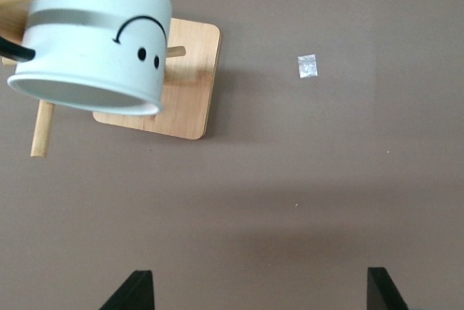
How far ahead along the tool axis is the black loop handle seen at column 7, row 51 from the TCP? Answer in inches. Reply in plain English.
Only counting the approach direction, the black loop handle seen at column 7, row 51 is forward of the fingertip plane by 2.0 in.

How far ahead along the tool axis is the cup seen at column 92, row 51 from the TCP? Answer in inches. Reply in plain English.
Only counting the approach direction, the cup seen at column 92, row 51 is forward of the fingertip plane by 2.4 in.

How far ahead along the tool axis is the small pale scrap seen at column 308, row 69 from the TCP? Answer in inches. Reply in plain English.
Only counting the approach direction, the small pale scrap seen at column 308, row 69 is forward of the fingertip plane by 13.6 in.

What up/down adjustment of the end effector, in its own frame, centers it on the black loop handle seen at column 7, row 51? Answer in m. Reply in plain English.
The TCP, moving up or down in the end effector's frame to center on the black loop handle seen at column 7, row 51, needs to go 0.108 m up.

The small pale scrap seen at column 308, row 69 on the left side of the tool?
No.

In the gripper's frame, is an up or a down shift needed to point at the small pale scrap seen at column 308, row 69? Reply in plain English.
In the end effector's frame, the vertical direction toward the small pale scrap seen at column 308, row 69 is up.

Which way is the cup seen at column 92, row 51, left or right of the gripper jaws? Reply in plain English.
Relative to the end effector, the cup seen at column 92, row 51 falls on the left.

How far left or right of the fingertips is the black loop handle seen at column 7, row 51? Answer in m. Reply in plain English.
In the left-right direction, the black loop handle seen at column 7, row 51 is displaced from the claw by 0.149 m to the left.

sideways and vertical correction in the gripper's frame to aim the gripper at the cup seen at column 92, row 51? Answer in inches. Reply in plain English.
To center the cup seen at column 92, row 51 on the tool axis, the gripper moves 4.2 in to the left and 4.3 in up.

